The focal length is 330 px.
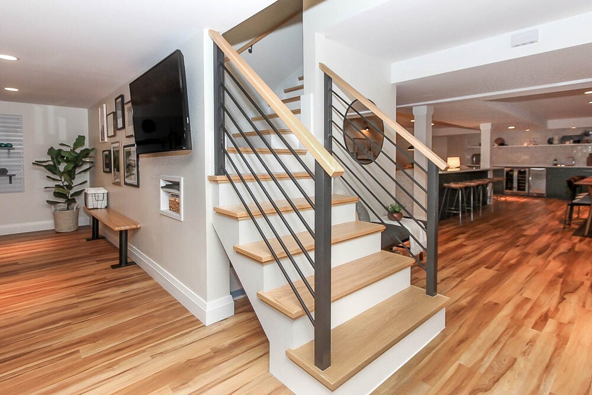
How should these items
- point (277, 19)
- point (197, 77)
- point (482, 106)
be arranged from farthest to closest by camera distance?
point (482, 106) > point (277, 19) > point (197, 77)

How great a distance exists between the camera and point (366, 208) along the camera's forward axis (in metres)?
3.56

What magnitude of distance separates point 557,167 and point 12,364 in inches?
499

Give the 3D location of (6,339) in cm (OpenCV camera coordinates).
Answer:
(-202, 99, 229)

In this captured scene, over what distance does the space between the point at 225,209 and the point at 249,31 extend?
7.65 ft

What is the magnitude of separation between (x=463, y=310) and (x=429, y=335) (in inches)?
25.5

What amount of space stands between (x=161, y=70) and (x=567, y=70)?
3.94m

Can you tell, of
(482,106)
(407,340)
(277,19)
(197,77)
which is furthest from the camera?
(482,106)

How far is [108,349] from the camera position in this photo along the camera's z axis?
216cm

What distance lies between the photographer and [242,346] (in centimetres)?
218

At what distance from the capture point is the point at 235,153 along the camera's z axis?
8.07 feet

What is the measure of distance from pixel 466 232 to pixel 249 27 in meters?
4.46

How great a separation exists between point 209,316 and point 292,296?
99 centimetres

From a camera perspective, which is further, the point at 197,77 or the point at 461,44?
the point at 461,44

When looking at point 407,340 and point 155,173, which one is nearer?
point 407,340

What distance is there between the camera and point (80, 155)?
17.8 feet

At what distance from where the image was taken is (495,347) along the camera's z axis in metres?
2.11

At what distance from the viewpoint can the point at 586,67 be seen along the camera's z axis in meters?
3.24

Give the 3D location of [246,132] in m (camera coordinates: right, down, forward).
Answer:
(-0.50, -0.66, 3.33)

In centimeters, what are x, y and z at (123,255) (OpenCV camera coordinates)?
(-201, 67, 382)

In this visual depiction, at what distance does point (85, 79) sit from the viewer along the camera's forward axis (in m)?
3.74

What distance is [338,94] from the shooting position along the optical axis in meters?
3.26

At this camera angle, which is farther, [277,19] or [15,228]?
[15,228]
